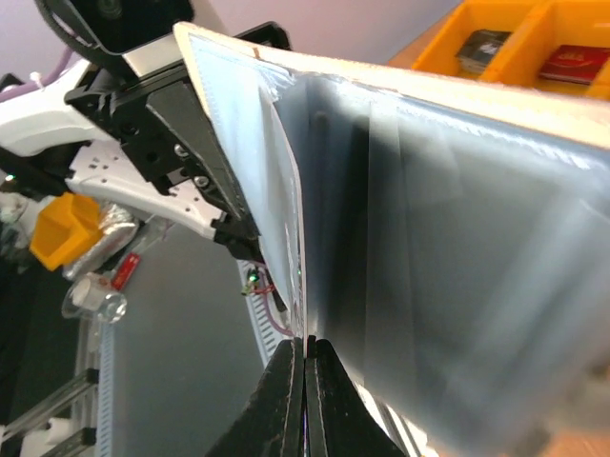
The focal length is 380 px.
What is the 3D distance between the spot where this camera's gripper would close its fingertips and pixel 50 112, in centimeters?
35.9

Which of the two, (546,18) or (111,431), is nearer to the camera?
(546,18)

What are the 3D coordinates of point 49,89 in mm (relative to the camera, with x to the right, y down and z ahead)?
(-233, -126, 340)

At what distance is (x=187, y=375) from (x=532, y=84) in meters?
0.678

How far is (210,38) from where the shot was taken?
0.118 metres

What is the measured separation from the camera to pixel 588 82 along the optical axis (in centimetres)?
45.8

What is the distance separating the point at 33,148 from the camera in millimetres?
395

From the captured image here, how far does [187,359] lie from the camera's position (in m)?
0.628

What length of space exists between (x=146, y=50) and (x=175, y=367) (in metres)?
0.576

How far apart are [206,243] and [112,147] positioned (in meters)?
0.305

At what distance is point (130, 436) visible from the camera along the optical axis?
2.020 ft

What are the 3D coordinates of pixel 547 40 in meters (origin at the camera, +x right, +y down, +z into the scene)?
(0.322, -0.244, 0.487)

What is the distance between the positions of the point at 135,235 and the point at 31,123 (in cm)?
58.1

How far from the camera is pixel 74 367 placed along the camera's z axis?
2.664 feet

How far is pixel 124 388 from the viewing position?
0.679m

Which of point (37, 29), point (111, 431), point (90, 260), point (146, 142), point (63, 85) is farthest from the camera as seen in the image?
point (90, 260)

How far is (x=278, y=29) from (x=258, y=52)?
4.17 inches

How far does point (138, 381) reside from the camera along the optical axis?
66.8cm

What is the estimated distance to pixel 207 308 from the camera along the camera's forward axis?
658 mm

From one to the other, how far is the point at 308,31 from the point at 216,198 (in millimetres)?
616

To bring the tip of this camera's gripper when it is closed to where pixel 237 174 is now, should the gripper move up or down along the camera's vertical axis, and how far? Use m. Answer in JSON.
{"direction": "up", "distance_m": 0.054}

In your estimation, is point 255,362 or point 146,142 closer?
point 146,142

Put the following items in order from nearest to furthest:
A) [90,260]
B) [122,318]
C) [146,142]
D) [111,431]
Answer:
1. [146,142]
2. [111,431]
3. [122,318]
4. [90,260]

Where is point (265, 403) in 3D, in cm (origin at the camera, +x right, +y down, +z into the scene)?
(-0.6, 2.9, 6.2)

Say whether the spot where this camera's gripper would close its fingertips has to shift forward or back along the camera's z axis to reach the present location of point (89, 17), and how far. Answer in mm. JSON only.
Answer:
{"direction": "forward", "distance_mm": 61}

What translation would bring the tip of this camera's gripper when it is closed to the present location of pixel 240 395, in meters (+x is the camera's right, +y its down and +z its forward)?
(-0.090, 0.211, 0.442)

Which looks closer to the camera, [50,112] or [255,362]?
[50,112]
